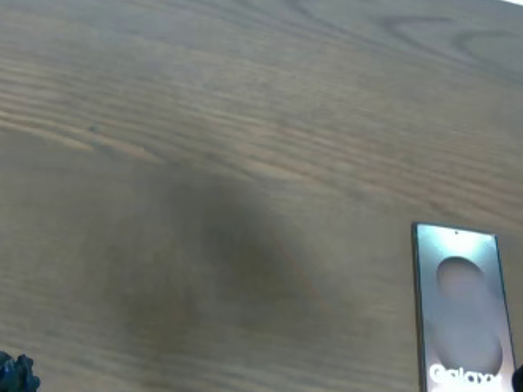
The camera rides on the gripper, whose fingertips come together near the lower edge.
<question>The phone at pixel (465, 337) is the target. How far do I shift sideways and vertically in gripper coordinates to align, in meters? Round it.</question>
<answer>right: 0.15 m, down: 0.20 m</answer>
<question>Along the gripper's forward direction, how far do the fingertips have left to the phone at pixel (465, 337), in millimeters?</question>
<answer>approx. 245 mm</answer>
